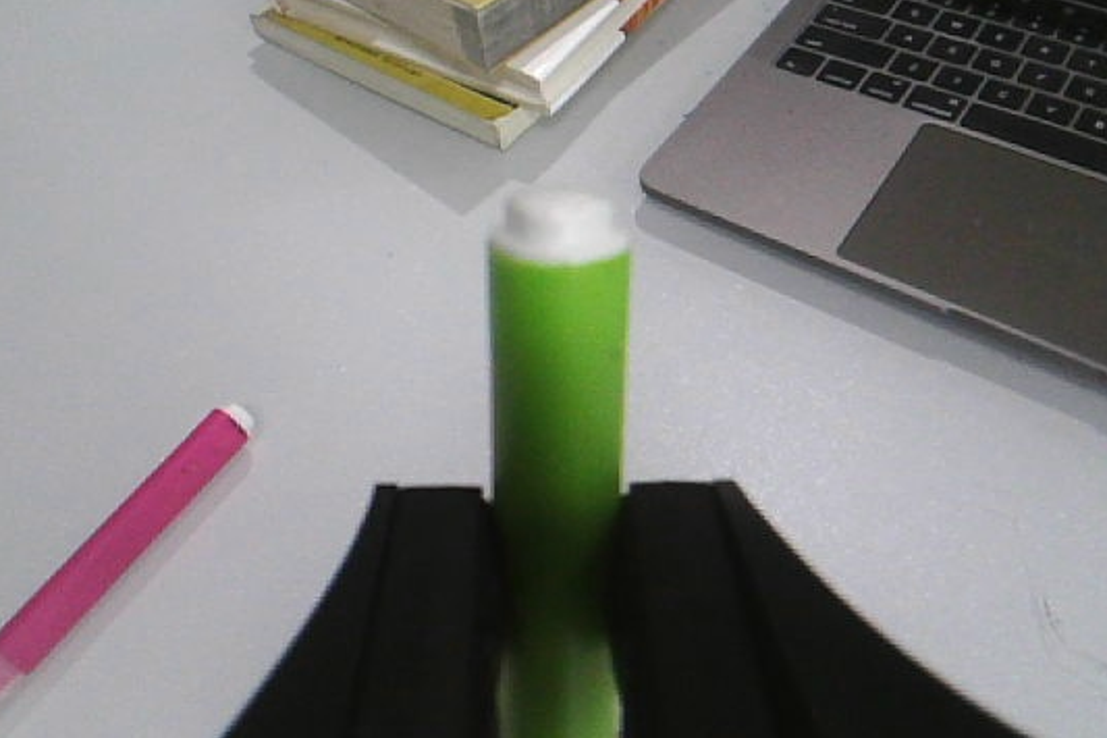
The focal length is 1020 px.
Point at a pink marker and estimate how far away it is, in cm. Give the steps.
Position in the image: (36, 630)
Edge pixels: (44, 583), (82, 618)
Apparent size = √((82 - 44)² + (618 - 583)²) = 52 px
True size ≈ 1.5 cm
Distance = focal length × true size / apparent size = 1020 × 1.5 / 52 = 29.4 cm
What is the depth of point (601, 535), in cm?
11.0
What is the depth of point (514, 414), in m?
0.104
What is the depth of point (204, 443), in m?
0.330
